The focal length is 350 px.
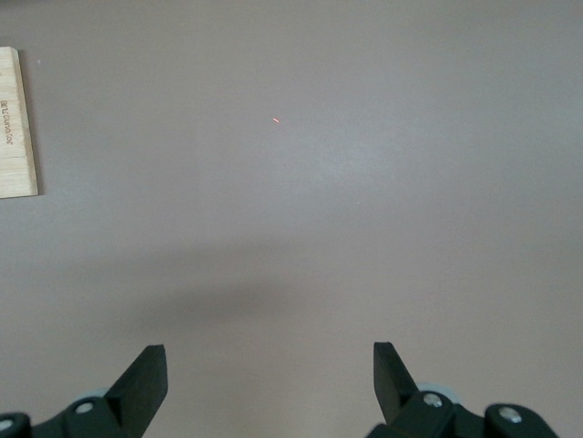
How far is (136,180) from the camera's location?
592 millimetres

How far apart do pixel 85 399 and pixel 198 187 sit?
1.667 ft

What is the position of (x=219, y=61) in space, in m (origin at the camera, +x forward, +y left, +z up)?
(0.577, 0.121, 0.261)

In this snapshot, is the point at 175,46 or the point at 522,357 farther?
the point at 522,357

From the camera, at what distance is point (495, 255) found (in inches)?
23.95

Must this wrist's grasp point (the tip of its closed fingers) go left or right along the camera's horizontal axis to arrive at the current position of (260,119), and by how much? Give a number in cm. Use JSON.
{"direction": "left", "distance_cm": 4.5}

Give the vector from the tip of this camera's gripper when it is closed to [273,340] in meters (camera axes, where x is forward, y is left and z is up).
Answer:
(0.454, 0.024, -0.151)

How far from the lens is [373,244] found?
605 mm

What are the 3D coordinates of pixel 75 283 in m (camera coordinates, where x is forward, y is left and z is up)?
(0.606, 0.378, -0.109)

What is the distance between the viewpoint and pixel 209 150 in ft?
1.93

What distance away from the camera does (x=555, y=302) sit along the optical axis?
61.7 centimetres

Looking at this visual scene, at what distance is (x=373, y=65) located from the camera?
1.902ft

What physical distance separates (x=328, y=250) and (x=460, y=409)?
1.638 ft

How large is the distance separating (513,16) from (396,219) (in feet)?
1.26

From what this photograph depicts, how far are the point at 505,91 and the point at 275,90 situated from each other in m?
0.39

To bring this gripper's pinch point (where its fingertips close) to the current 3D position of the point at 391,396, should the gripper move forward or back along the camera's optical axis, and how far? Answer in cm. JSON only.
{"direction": "back", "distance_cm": 4.1}

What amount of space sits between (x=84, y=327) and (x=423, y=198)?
0.63 metres

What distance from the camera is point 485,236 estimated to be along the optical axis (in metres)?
0.61

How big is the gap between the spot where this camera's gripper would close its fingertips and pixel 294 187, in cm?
44.7

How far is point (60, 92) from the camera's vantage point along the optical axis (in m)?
0.58

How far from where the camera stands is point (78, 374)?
61.9 centimetres

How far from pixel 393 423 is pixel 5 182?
70.5cm

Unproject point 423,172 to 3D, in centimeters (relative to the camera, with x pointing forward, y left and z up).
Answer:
(59.6, -21.9, 8.0)

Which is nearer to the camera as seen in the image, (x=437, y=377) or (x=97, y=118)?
(x=97, y=118)

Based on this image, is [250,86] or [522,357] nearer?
[250,86]
